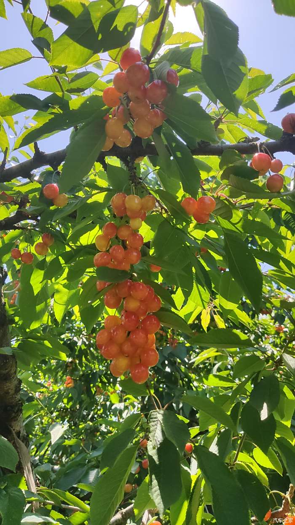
To pick up the fruit bunch @ column 135, row 101, how wide is it across? I need it in m. Roughly is fine. 0.07 m
How far apart are the fruit bunch @ column 135, row 101 and the green leaf @ column 243, row 268 in real space, point to point? I need it in m. Roughly is fine. 0.21 m
What distance separates the fruit bunch @ column 135, row 101 from the camera? I need it in m. Roughly is fine. 0.45 m
